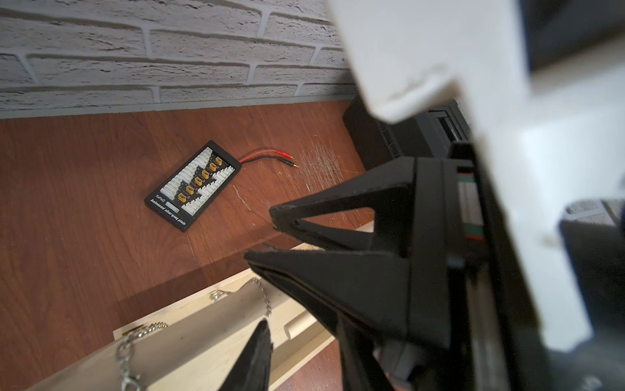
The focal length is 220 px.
Q1. By how much, and which way, is the black connector board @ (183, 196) off to the side of the gripper? Answer in cm.
A1. left by 19.1 centimetres

Q2. What is the forward (approach-axis) distance from the jaw tips to the black connector board? Answer in cm.
A2. 24.3 centimetres

